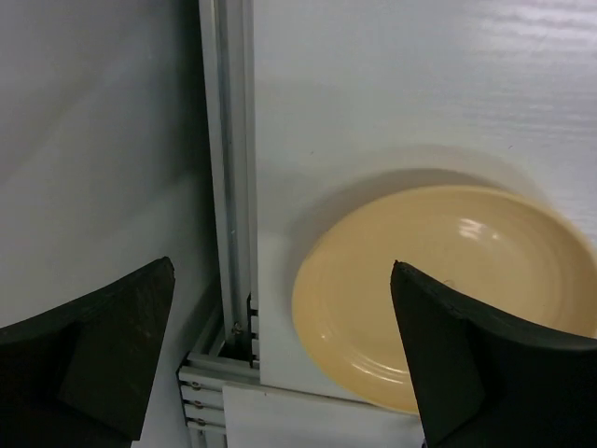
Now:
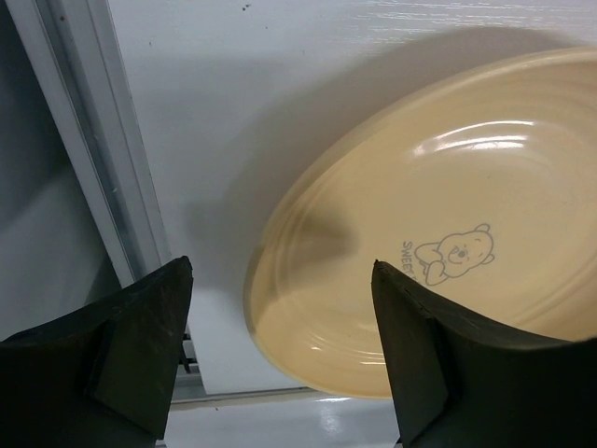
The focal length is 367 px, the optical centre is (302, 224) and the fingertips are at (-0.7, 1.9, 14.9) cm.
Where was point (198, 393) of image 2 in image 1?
[254, 382]
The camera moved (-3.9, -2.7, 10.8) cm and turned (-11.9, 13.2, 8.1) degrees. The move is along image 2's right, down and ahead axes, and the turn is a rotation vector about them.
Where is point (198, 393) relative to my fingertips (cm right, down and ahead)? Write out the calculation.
In image 1: (254, 382)
Lens distortion: small
Without the rotation = (254, 382) rotated by (11.9, -13.2, -8.1) degrees = (188, 314)
Parallax in y = 314 − 393 = -79 px
Pixels from centre = 314 − 224 = 90 px
Depth = (focal length × move down − pixels from centre × move ahead) ÷ parallax = (367 × (-2.7) − 90 × 10.8) ÷ (-79) = (-990.9 − 972) ÷ (-79) = -1962.9 ÷ (-79) = 24.8 cm
Right of the camera = (x − centre x) × depth ÷ focal length = (198 − 302) × 24.8 ÷ 367 = -7.0 cm
Down from the camera = (y − centre y) × depth ÷ focal length = (393 − 224) × 24.8 ÷ 367 = 11.4 cm
From the fingertips = (right, down, depth) − fingertips = (-7.0, 11.4, 24.8) − (-0.7, 1.9, 14.9) = (-6.3, 9.5, 9.9) cm
If I closed now, would that point be between the fingertips? no
